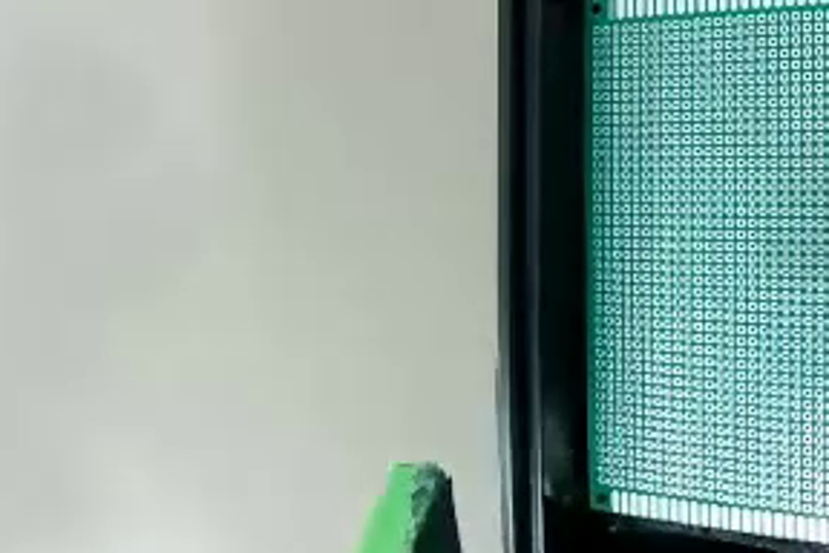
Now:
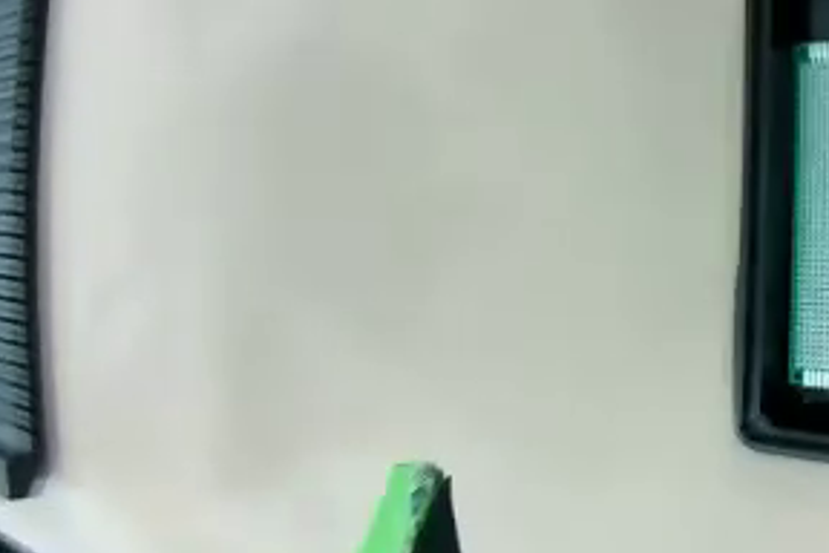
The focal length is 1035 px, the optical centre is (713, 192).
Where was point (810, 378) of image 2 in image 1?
[620, 503]
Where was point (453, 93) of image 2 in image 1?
[154, 80]
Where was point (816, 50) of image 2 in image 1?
[618, 6]
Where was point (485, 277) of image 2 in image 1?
[200, 331]
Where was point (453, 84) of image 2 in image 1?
[154, 68]
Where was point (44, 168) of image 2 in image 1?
out of view
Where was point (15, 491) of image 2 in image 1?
out of view
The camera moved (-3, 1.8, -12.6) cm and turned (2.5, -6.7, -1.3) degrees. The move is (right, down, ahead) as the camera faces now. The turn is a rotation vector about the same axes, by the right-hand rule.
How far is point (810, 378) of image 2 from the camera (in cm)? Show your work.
Match in image 1: (620, 503)
Lens distortion: too large to triangulate
Estimated depth ≈ 35.8 cm
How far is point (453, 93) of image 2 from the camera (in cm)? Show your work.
Match in image 1: (154, 80)
Lens distortion: too large to triangulate
Estimated depth ≈ 45.0 cm
